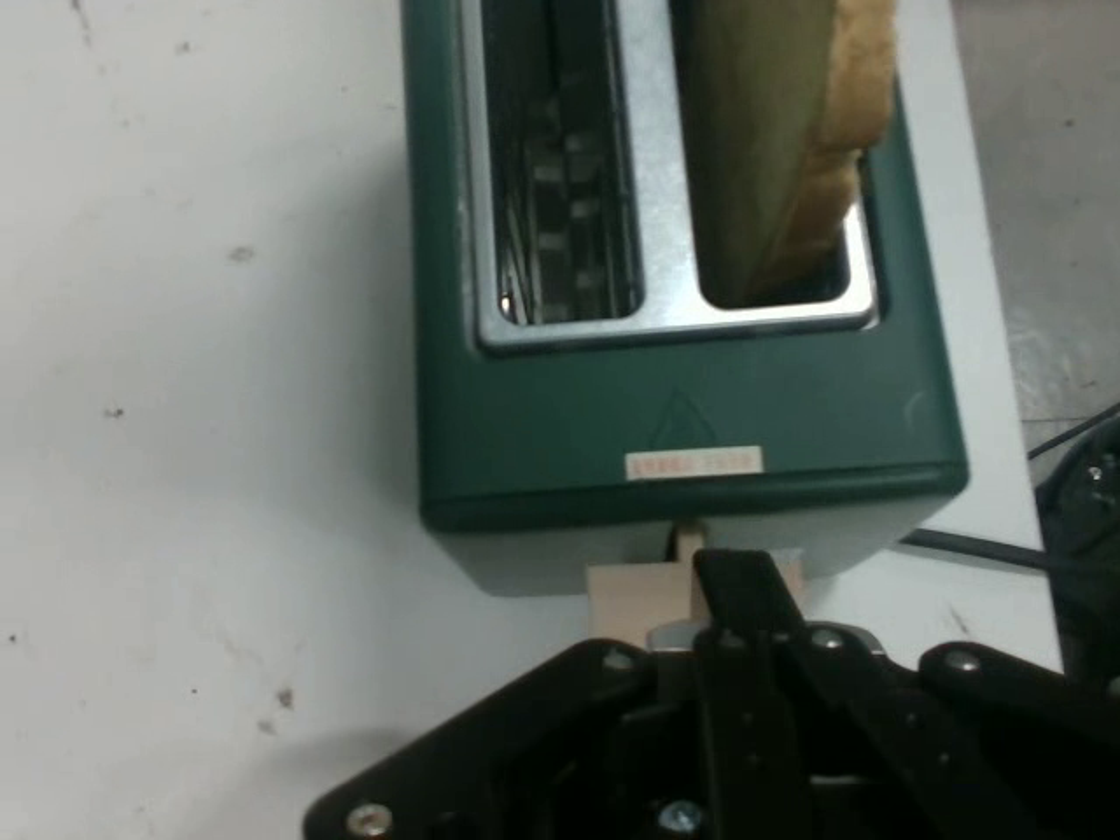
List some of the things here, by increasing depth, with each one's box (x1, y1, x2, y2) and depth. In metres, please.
1. bread slice: [681, 0, 896, 308], 0.242 m
2. green toaster: [402, 0, 968, 583], 0.242 m

